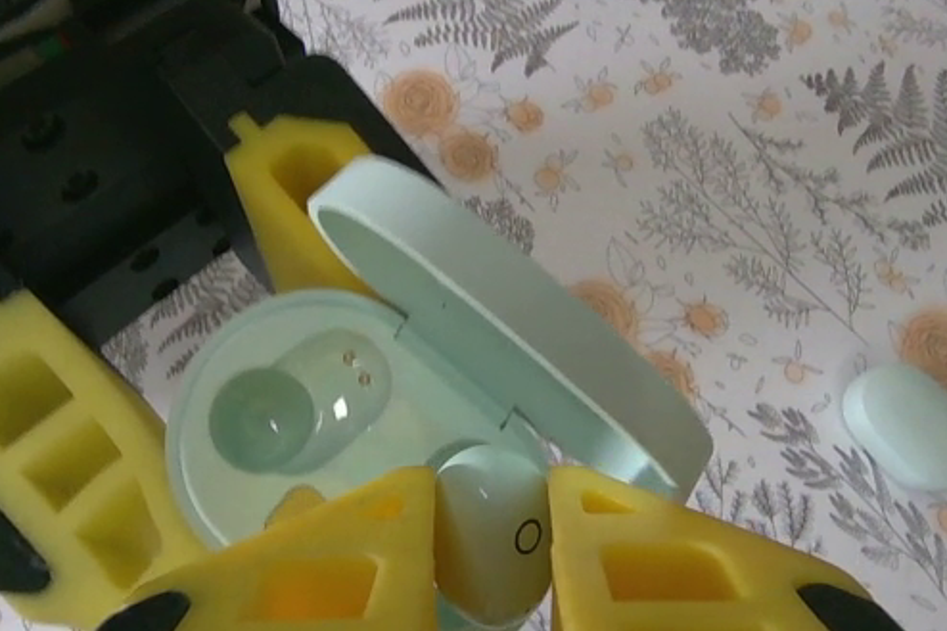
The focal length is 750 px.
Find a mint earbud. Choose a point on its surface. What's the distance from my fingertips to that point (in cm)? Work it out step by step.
Where the fingertips would meet: at (490, 505), depth ≈ 9.3 cm
Mint earbud: at (495, 530), depth ≈ 8.5 cm
Ahead = object depth - fingertip depth = 8.5 - 9.3 = -0.8 cm
Right of the fingertips ≈ 0.0 cm
Down from the fingertips ≈ 0.0 cm
Distance = sqrt(ahead^2 + right^2 + down^2) = sqrt((-0.8)^2 + 0.0^2 + 0.0^2) = 0.8 cm
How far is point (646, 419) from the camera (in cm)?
8.2
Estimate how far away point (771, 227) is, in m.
0.386
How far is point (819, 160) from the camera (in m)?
0.404
